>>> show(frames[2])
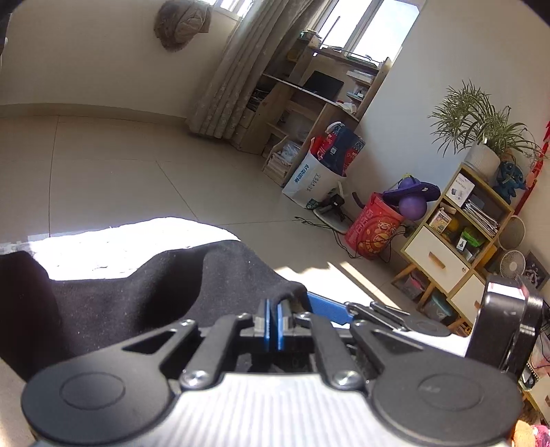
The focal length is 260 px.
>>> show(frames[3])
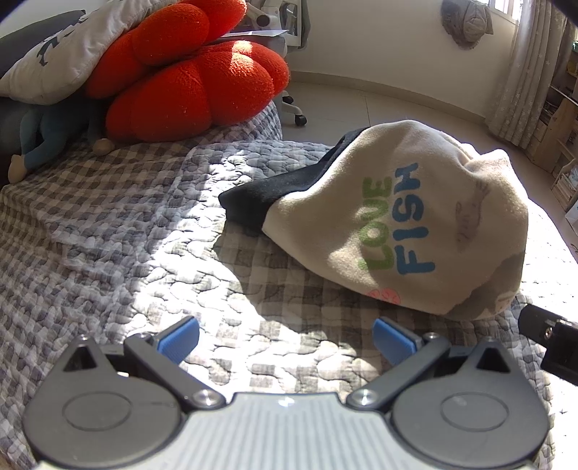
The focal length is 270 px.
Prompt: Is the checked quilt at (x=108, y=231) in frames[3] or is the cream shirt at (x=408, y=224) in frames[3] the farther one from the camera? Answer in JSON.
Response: {"result": "checked quilt"}

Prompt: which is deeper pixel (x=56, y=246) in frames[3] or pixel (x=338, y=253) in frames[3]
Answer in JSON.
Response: {"result": "pixel (x=56, y=246) in frames[3]"}

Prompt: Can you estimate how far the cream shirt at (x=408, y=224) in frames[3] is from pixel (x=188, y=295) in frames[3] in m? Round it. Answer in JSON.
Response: {"result_m": 0.2}

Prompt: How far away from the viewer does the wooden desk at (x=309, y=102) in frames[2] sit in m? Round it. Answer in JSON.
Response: {"result_m": 1.9}

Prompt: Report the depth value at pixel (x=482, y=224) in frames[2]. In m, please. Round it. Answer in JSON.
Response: {"result_m": 1.0}

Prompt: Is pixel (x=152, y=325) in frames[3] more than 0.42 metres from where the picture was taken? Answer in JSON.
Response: {"result": false}

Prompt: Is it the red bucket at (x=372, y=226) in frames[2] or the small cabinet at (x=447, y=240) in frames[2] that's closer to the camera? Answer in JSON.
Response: {"result": "small cabinet"}

